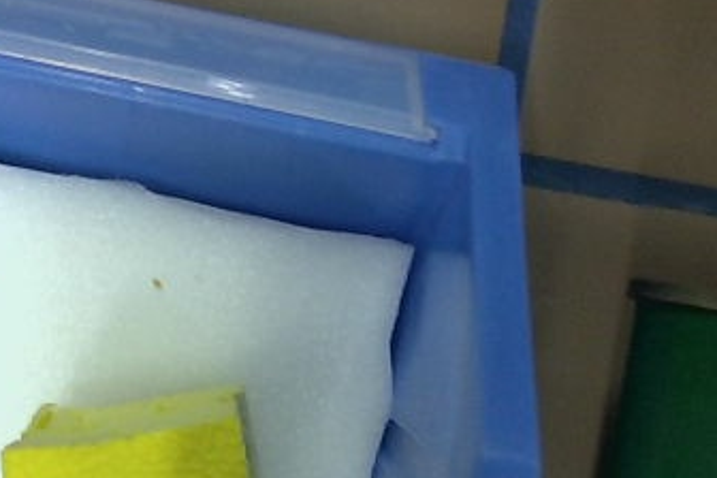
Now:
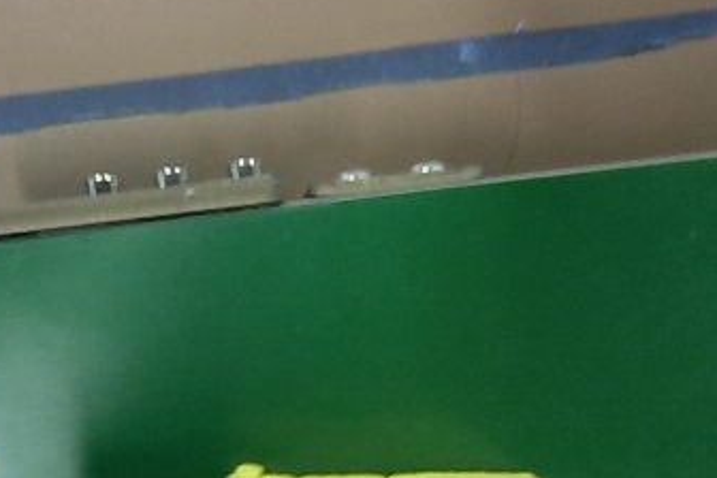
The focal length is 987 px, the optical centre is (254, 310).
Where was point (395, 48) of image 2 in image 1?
out of view
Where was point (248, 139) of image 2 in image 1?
out of view
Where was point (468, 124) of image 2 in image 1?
out of view
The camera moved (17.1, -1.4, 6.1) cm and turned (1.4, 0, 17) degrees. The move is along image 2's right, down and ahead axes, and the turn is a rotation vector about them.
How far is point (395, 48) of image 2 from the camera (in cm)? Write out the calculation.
Same point in image 1: out of view, so can't triangulate
Estimated depth: about 25.2 cm
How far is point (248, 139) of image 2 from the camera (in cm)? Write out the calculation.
Same point in image 1: out of view, so can't triangulate
Estimated depth: about 25.4 cm
